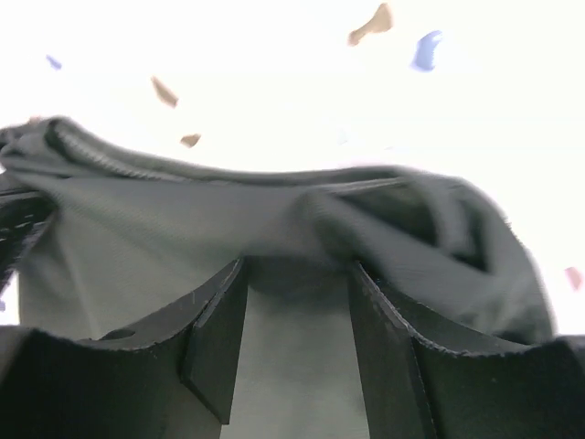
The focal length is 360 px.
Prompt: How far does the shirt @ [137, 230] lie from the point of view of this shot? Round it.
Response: Approx. 6 in

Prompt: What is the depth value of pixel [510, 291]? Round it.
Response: Approx. 5 in

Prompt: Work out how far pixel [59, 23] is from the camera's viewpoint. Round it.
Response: Approx. 6 in

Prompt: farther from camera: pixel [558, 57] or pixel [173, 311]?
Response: Pixel [558, 57]

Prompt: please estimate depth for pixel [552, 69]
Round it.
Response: Approx. 5 in

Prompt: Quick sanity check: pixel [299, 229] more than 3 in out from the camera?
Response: Yes

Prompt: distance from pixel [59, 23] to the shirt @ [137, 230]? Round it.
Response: Approx. 4 in

